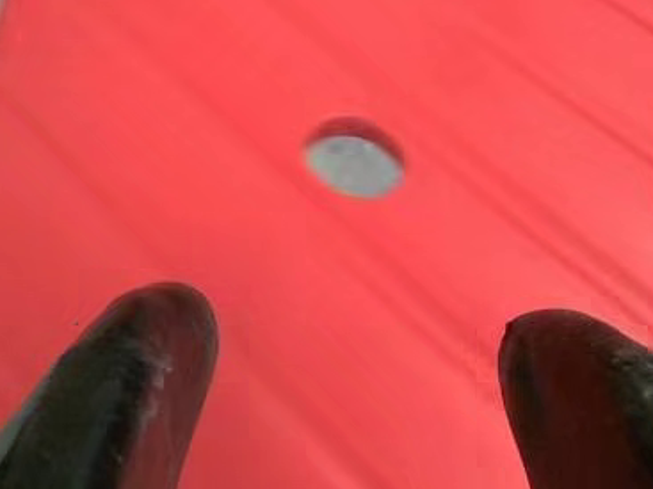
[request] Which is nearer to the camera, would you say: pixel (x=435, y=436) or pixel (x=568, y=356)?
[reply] Pixel (x=568, y=356).
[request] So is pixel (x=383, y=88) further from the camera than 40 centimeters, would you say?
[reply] No.
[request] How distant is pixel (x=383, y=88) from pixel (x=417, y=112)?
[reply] 1.6 centimeters.
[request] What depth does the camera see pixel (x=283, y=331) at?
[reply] 20.8 centimeters.
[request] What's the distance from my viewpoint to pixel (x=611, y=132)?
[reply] 25.4 centimeters.
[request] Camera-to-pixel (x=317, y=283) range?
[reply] 21.6 centimeters.
